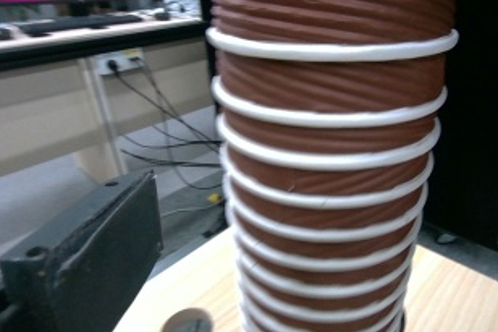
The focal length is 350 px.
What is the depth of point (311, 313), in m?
0.14
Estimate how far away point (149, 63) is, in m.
1.43
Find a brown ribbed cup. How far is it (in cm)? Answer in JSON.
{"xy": [351, 2], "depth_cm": 9.3}
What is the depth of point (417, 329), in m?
0.33
